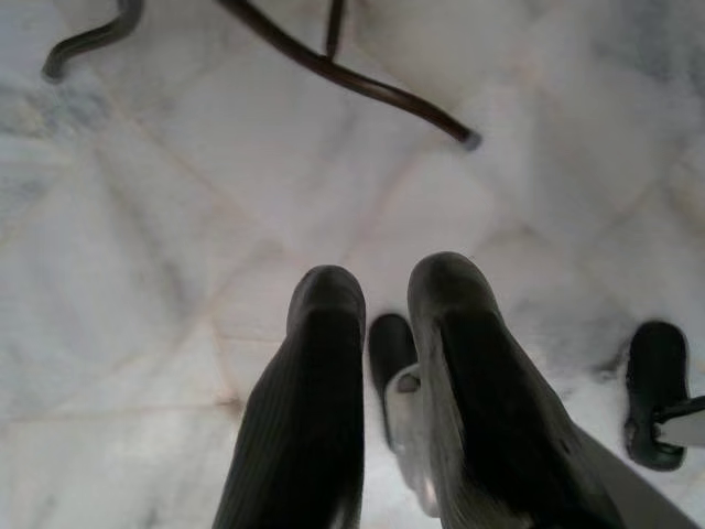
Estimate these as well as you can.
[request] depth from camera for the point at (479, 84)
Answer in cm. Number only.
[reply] 63.7
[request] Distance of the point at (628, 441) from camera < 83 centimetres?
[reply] Yes.
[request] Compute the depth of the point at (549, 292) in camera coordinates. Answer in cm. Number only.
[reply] 62.6
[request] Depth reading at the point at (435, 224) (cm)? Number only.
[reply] 63.6
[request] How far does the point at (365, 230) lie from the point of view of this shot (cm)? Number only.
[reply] 64.0
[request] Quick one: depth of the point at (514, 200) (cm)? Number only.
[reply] 63.2
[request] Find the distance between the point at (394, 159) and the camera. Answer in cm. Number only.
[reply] 63.9
